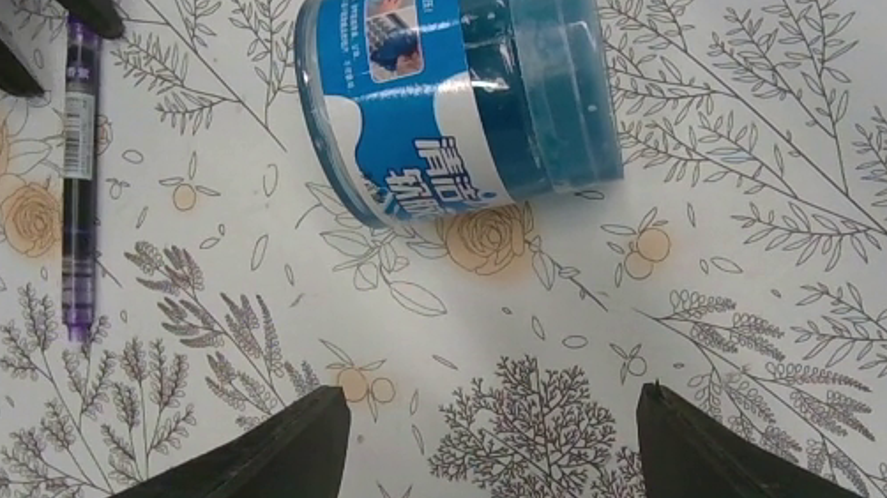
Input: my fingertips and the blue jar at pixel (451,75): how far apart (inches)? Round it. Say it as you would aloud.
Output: three inches
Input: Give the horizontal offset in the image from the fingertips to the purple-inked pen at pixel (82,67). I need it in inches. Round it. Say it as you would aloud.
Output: six inches left
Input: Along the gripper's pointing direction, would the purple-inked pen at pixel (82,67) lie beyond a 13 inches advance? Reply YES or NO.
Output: NO
